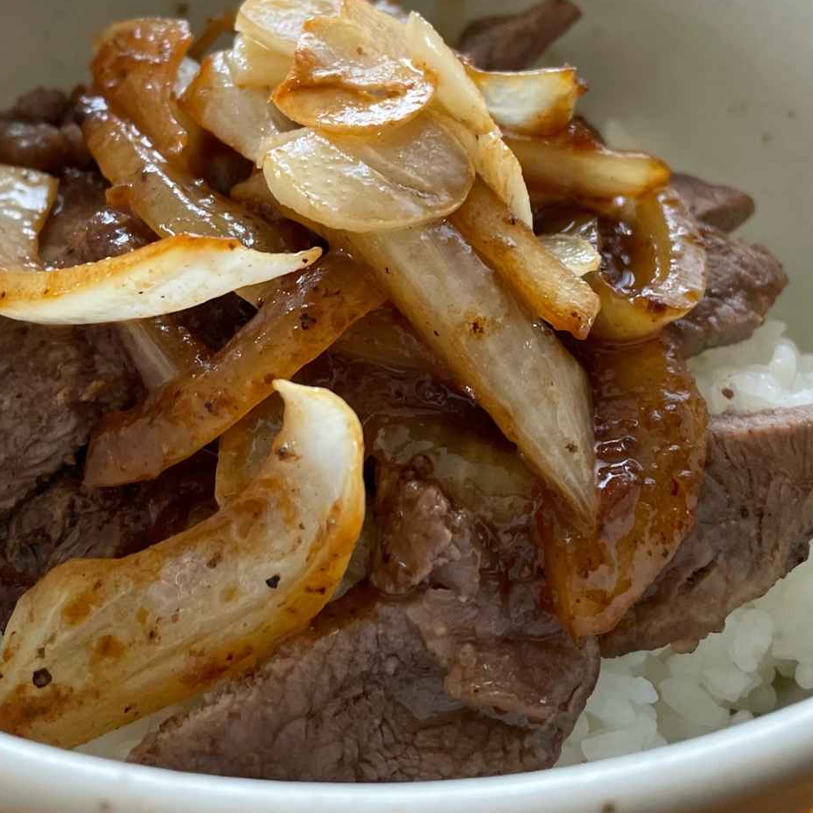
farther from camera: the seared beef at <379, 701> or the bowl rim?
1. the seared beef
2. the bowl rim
1.
